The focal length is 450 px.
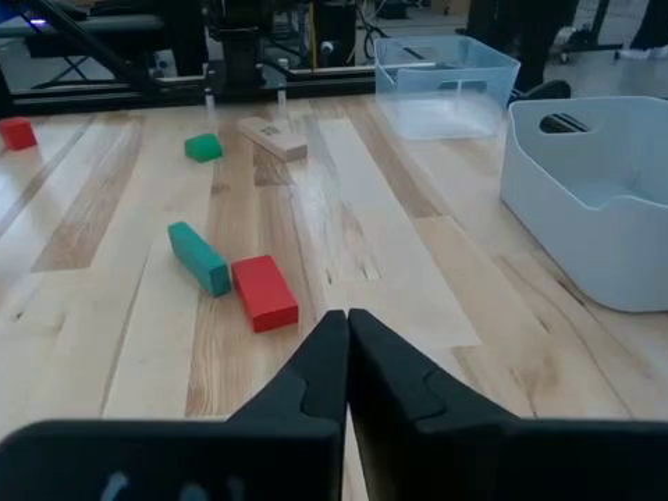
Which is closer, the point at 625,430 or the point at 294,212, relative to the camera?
the point at 625,430

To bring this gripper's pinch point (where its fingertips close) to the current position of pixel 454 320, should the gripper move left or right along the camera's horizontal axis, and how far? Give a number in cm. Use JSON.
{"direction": "right", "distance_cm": 7.5}

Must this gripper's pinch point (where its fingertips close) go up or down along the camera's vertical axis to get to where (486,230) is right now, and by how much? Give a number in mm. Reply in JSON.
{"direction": "up", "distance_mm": 36}

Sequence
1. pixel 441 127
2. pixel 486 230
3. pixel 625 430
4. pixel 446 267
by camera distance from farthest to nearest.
pixel 441 127, pixel 486 230, pixel 446 267, pixel 625 430

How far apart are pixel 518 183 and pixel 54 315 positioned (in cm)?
37.2

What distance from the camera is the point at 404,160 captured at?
504 millimetres

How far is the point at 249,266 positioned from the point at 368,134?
0.31 metres

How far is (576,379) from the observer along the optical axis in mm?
259

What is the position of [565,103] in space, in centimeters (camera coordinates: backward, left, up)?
(-41.1, -20.6, 13.1)

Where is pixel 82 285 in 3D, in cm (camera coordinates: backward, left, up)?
(-31.6, 18.6, -2.6)

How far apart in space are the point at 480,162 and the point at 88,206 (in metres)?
0.41

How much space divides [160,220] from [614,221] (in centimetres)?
34.4

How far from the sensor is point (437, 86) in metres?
0.51

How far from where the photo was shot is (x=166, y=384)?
24.7 centimetres

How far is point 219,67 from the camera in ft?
2.34

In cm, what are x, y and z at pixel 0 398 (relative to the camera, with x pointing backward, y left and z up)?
(-23.5, 18.7, -8.3)

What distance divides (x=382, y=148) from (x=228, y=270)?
0.907 ft

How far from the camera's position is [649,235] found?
0.27m

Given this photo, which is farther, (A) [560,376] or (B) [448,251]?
(B) [448,251]

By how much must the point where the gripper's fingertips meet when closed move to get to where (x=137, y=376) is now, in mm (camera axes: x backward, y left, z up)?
(-142, 117, -55)

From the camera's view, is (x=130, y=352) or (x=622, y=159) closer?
(x=130, y=352)

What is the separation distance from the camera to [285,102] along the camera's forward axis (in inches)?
26.84

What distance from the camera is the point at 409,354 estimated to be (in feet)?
0.26

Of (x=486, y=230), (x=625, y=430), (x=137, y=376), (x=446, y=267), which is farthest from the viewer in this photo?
(x=486, y=230)

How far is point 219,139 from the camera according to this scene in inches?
21.80

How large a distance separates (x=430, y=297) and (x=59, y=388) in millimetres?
239

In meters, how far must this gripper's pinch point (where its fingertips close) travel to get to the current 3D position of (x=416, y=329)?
0.19
